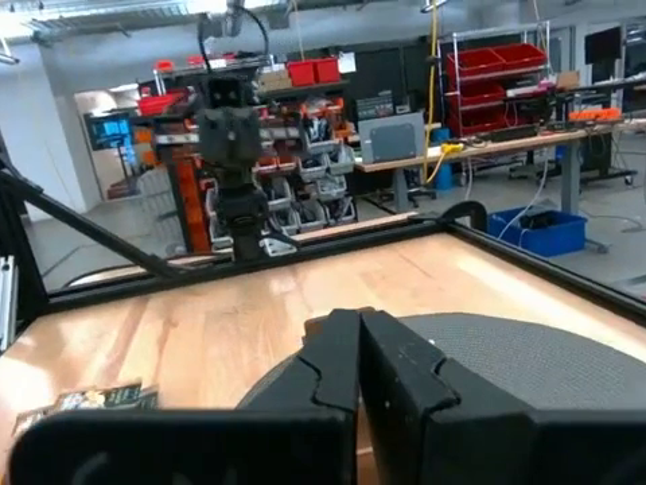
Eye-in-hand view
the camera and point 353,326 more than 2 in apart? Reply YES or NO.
YES.

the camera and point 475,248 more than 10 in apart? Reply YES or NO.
YES.

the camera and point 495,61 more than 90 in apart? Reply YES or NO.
YES.

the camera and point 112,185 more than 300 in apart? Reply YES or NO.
NO.

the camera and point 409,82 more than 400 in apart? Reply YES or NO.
NO.

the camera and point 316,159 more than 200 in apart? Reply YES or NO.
NO.

